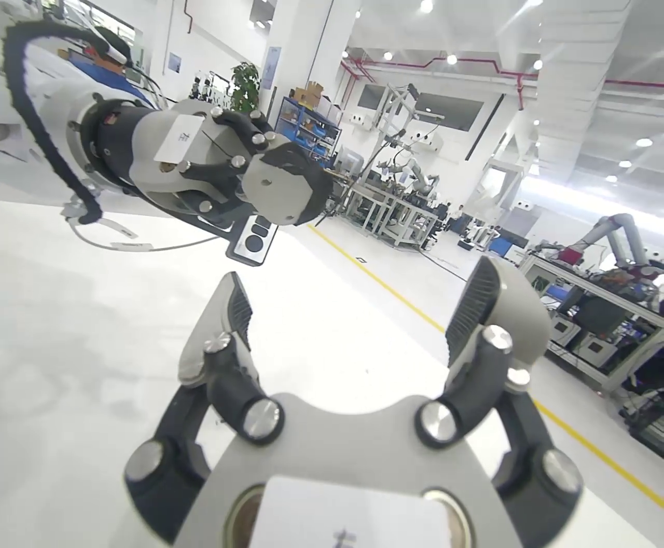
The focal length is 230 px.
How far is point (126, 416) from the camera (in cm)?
20.8
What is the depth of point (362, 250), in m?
3.24
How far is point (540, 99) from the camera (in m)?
4.76
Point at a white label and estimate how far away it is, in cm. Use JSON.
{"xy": [354, 514], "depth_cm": 4.4}
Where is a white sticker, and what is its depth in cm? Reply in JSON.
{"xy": [179, 136], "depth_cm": 14.9}
